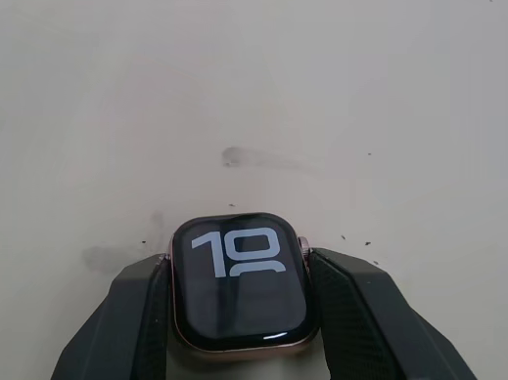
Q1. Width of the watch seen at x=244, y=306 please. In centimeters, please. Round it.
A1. 3 centimeters

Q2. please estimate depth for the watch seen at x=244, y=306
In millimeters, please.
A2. 90 millimeters

